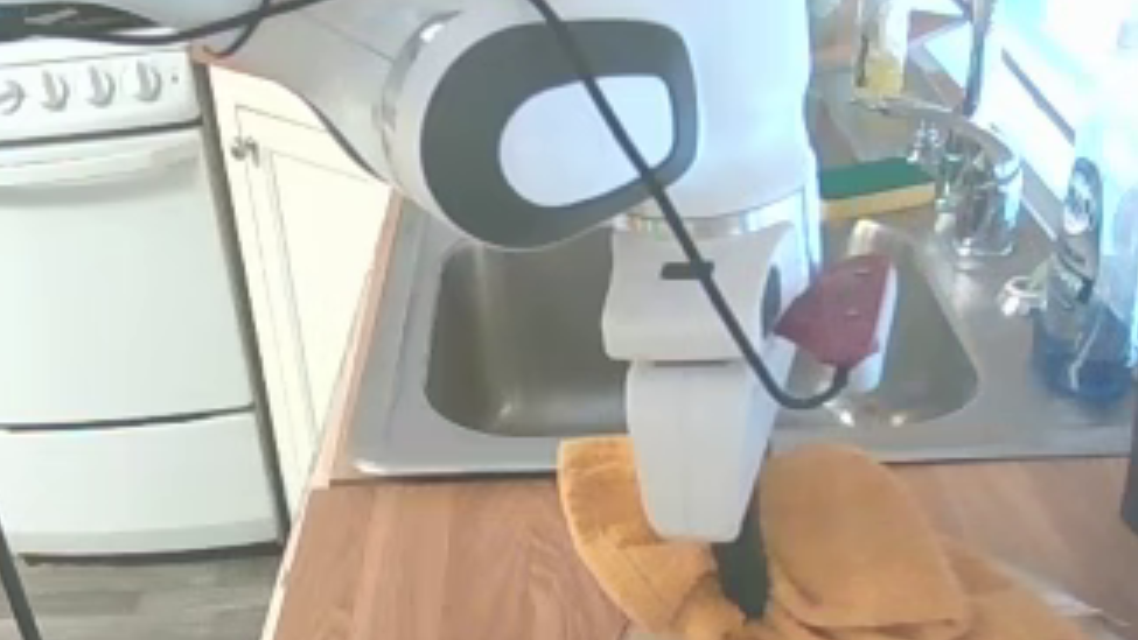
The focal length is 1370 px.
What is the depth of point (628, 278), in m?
0.57
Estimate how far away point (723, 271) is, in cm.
55.1
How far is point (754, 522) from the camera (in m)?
0.65
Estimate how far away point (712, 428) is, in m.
0.54
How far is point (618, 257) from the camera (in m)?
0.58
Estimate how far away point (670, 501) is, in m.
0.56
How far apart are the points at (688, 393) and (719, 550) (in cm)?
14.6
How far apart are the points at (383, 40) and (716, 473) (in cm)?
22.4
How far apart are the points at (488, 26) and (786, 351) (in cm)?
25.1
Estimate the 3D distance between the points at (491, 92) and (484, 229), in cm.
5.3
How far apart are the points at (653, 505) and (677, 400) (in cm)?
4.8
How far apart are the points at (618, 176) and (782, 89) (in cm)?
8.2
